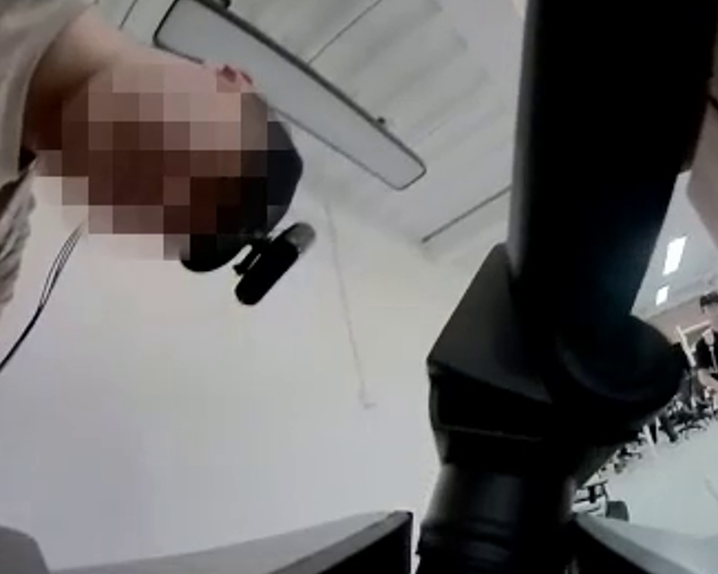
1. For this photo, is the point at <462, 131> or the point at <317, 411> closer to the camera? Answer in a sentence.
Of the point at <462, 131> and the point at <317, 411>, nearest the camera position is the point at <317, 411>.
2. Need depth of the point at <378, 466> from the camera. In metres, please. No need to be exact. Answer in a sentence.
In camera coordinates, the point at <378, 466> has a depth of 1.3 m.
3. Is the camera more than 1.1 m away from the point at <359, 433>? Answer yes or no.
yes
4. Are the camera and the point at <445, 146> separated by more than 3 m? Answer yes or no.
no
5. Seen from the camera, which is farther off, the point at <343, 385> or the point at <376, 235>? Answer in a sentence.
Seen from the camera, of the point at <343, 385> and the point at <376, 235> the further one is the point at <376, 235>.
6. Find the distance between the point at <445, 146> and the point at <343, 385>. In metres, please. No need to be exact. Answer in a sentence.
Measured point to point, the point at <445, 146> and the point at <343, 385> are 1.4 m apart.
